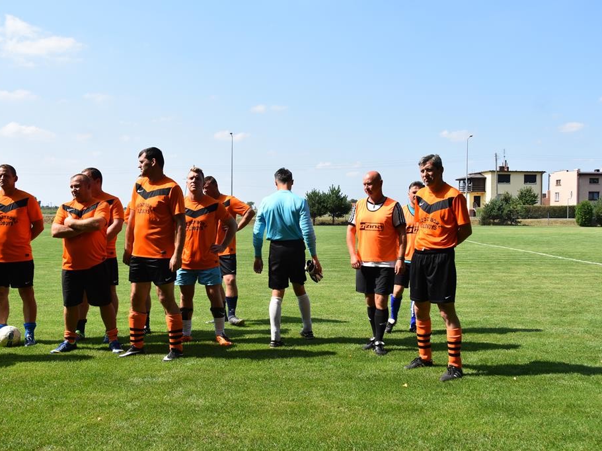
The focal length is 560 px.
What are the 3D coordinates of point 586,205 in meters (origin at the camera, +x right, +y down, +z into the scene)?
(32.29, -2.24, 63.01)

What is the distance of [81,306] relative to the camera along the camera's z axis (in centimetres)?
733

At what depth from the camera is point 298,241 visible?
6957 mm

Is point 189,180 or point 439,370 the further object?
point 189,180

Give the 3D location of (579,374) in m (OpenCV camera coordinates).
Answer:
(2.77, 1.49, 5.54)

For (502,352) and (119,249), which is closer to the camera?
(502,352)

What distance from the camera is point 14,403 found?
4580 mm

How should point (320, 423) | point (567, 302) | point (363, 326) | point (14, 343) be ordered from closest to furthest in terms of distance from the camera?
point (320, 423)
point (14, 343)
point (363, 326)
point (567, 302)

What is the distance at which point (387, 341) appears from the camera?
729 centimetres

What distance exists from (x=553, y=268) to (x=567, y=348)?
11.6 metres

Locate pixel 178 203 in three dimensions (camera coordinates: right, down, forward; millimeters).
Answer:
(-1334, -244, 6026)

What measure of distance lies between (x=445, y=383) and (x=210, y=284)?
311cm

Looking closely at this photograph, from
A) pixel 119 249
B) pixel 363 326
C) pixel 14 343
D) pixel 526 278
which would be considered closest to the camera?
pixel 14 343

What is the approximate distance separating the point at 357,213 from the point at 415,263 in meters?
1.43

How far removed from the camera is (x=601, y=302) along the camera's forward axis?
34.8 ft

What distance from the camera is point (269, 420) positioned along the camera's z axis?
422cm

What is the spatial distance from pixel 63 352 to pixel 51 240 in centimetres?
2883

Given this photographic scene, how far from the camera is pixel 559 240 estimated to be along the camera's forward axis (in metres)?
33.2

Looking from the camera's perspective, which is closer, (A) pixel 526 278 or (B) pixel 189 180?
(B) pixel 189 180

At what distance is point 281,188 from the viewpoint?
7.16 metres

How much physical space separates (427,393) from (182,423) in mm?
2140

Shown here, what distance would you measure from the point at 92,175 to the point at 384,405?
4.73 metres

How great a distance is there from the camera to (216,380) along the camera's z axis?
5305mm
